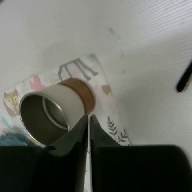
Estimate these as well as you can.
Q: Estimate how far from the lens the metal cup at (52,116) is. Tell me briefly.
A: I'd say 226 mm.
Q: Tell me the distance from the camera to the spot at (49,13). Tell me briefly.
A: It's 224 mm away.
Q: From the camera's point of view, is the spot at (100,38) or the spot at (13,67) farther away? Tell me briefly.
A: The spot at (13,67) is farther.
